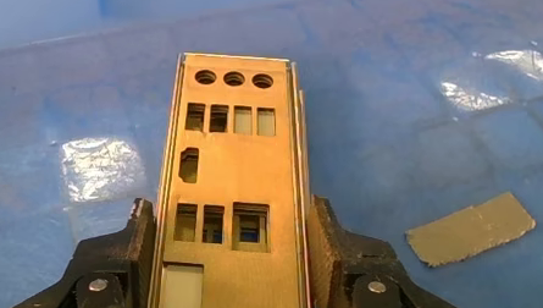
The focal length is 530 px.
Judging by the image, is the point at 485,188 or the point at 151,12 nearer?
the point at 485,188

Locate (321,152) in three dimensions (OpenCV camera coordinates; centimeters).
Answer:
(1.9, 0.0, 21.2)

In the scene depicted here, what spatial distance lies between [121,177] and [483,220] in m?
0.13

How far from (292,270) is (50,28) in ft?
0.54

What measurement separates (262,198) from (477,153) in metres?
0.09

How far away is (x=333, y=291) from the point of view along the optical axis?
134mm

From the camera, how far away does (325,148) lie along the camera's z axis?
0.699 feet

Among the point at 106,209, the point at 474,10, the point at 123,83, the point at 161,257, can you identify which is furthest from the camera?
the point at 474,10

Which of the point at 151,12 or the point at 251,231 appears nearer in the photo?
the point at 251,231

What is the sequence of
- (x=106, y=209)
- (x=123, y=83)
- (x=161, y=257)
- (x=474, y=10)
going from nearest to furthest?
(x=161, y=257)
(x=106, y=209)
(x=123, y=83)
(x=474, y=10)

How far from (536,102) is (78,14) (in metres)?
0.20

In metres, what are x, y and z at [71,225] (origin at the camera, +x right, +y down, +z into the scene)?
(-0.070, 0.025, 0.177)

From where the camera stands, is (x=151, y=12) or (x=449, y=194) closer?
(x=449, y=194)

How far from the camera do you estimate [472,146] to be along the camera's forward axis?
0.723 ft

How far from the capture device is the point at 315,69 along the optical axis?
0.24 m

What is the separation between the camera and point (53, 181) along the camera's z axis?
0.620 ft

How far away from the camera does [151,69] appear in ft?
0.77

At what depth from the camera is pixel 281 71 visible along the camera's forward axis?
0.702 ft

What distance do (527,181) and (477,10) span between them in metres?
0.11

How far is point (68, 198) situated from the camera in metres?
0.18

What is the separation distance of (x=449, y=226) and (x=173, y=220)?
0.10m

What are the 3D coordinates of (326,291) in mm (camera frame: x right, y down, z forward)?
(14, 36, 138)

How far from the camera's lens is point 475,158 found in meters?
0.22
